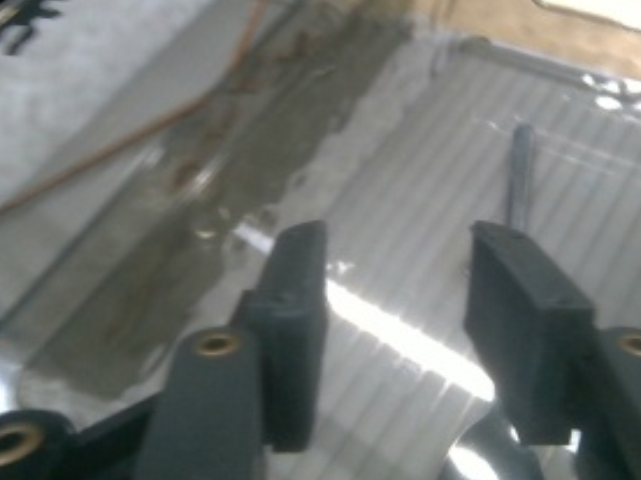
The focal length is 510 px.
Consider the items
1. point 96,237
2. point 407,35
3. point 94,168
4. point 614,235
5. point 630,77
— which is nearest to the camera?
point 96,237

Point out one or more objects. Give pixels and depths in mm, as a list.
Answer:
- metal spoon [519, 186]: 224 mm

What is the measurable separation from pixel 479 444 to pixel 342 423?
5.1cm

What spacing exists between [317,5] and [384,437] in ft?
0.574

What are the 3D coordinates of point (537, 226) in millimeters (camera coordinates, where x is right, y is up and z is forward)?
(94, 6, 213)

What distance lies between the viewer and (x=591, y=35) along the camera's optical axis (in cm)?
23.1

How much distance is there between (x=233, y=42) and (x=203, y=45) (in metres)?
0.021

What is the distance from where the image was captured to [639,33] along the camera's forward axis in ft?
0.706

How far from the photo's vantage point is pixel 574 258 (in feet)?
0.664

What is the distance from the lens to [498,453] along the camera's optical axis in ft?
0.572

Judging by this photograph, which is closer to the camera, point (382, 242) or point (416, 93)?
point (382, 242)

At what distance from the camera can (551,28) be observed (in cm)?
24.1

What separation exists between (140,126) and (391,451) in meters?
0.230

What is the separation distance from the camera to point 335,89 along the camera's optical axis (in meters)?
0.235

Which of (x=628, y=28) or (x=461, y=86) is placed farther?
(x=461, y=86)

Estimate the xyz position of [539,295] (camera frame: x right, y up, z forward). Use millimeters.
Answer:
(32, -8, 73)

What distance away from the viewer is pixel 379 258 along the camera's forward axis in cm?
22.4

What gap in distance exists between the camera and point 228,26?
33.5cm
